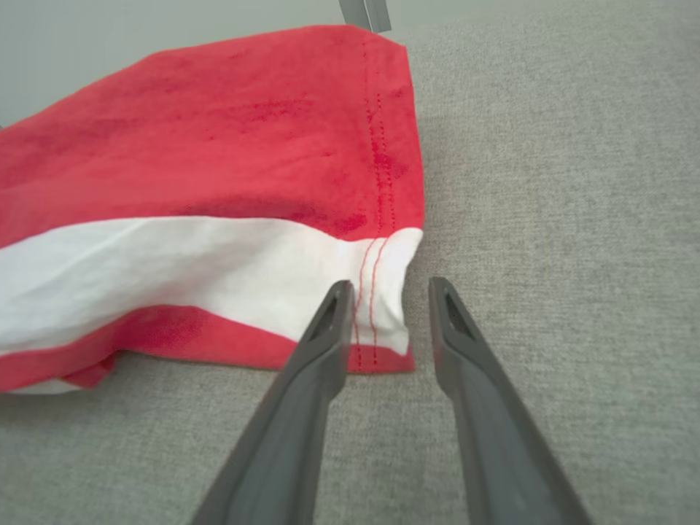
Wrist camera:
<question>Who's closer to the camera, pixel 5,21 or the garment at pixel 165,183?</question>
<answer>the garment at pixel 165,183</answer>
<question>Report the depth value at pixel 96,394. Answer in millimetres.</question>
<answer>Around 148 millimetres.</answer>
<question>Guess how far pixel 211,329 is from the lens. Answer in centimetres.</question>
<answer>About 14.0 centimetres from the camera.</answer>
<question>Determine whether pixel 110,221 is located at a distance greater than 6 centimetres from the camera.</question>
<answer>yes</answer>
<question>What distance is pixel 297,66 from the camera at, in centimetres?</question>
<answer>I'd say 15.6 centimetres.</answer>
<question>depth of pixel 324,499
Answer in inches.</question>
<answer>Approximately 3.9 inches.</answer>
